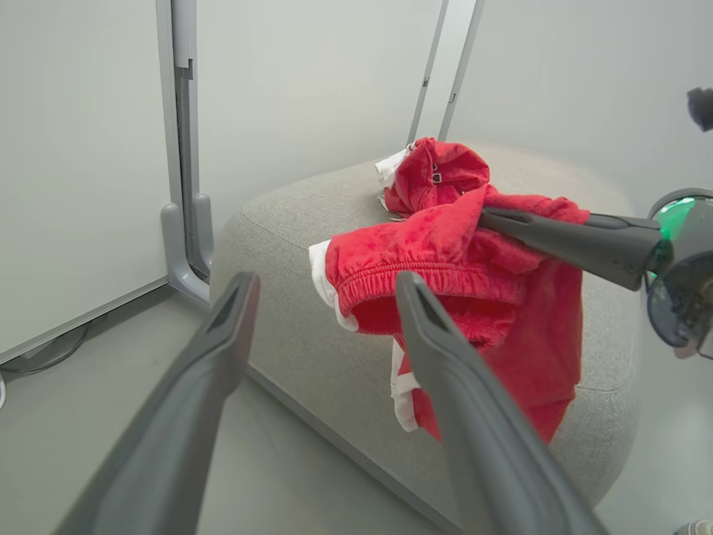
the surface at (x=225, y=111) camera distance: 72 centimetres.
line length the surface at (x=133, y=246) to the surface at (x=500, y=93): 131 centimetres.
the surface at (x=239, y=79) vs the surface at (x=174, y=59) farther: The surface at (x=239, y=79).
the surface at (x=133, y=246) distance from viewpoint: 67 centimetres.
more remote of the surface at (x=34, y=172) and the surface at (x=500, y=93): The surface at (x=500, y=93).
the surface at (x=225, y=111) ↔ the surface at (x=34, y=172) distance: 36 centimetres.
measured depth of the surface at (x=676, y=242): 14 centimetres.
